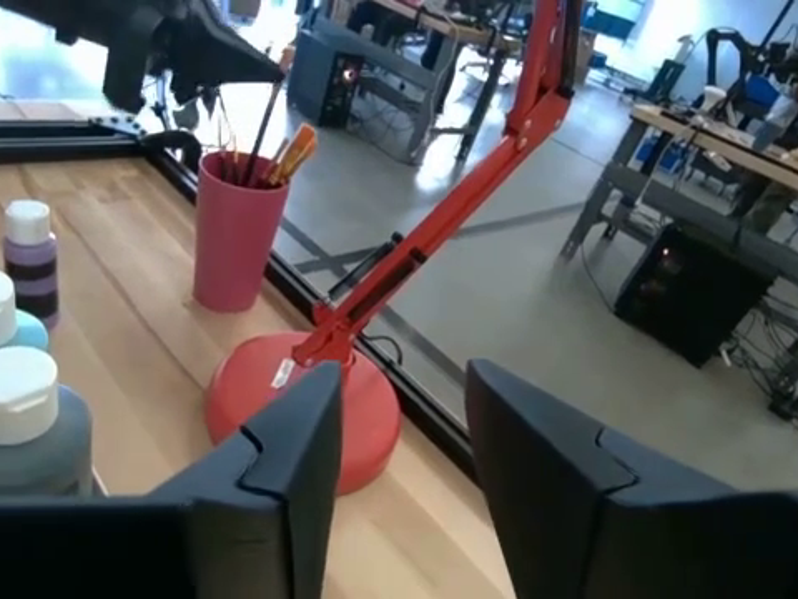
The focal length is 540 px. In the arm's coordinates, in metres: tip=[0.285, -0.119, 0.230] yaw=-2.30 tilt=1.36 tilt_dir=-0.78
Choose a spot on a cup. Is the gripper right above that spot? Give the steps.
Cup: at (238, 237)
Where the gripper would land: below the picture
Error right in the picture ≈ -0.083 m
Error up in the picture ≈ 0.321 m
Picture right, in the arm's axes = (cos(yaw), sin(yaw)) = (cos(-2.30), sin(-2.30)) = (-0.666, -0.746)
Picture up, in the arm's axes = (-sin(yaw), cos(yaw)) = (0.746, -0.666)
Move = error right × picture right + error up × picture up = -0.083 × (-0.666, -0.746) + 0.321 × (0.746, -0.666) = (0.295, -0.152) m
Target = tip + move = (0.285, -0.119) + (0.295, -0.152) = (0.580, -0.271) m
Distance to move = √(0.295² + (-0.152)²) = 0.332 m
Lined up (within 0.02 m)? 0.332 ≥ 0.02, so no
